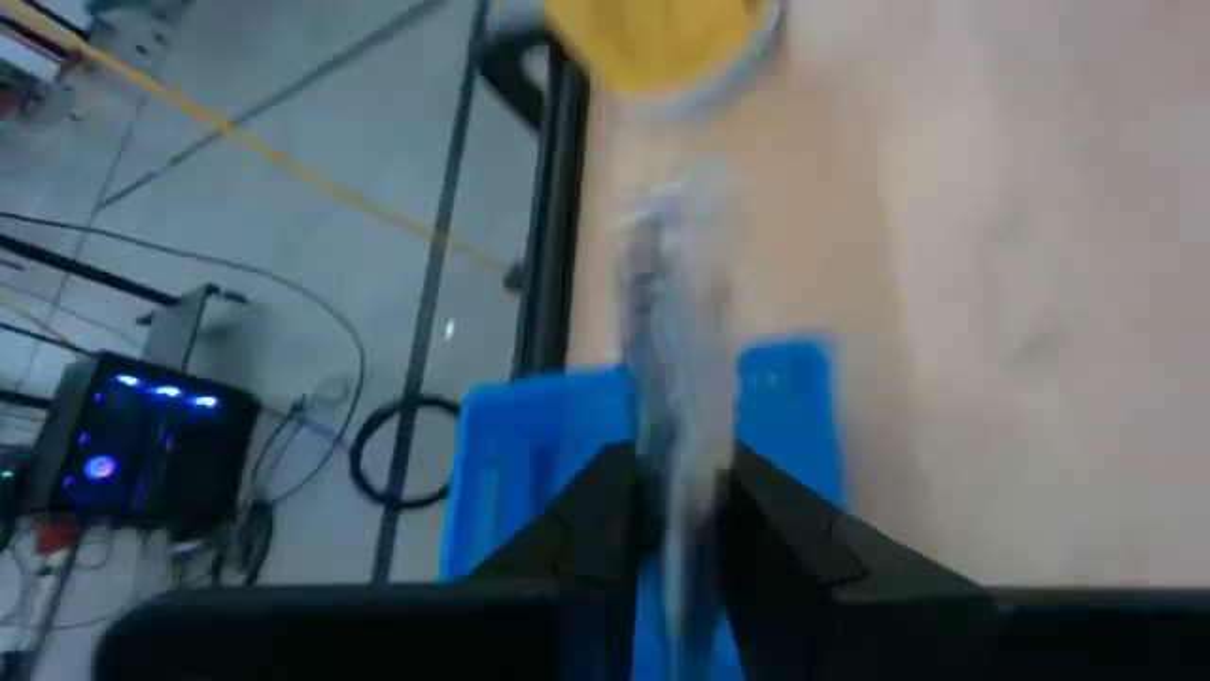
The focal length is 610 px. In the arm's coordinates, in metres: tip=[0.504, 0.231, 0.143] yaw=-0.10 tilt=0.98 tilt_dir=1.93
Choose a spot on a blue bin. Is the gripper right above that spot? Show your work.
Blue bin: at (511, 473)
Going straight down, the gripper lands at: (856, 557)
Error right in the image ≈ -0.123 m
Error up in the image ≈ 0.039 m
Image right, in the arm's axes = (cos(yaw), sin(yaw)) = (cos(-0.10), sin(-0.10)) = (0.995, -0.100)
Image up, in the arm's axes = (-sin(yaw), cos(yaw)) = (0.100, 0.995)
Move = error right · image right + error up · image up = -0.123 · (0.995, -0.100) + 0.039 · (0.100, 0.995) = (-0.118, 0.051) m
New position = tip + move = (0.504, 0.231) + (-0.118, 0.051) = (0.386, 0.282) m
Length of the move = √((-0.118)² + 0.051²) = 0.129 m
Lined up (within 0.02 m)? 0.129 ≥ 0.02, so no
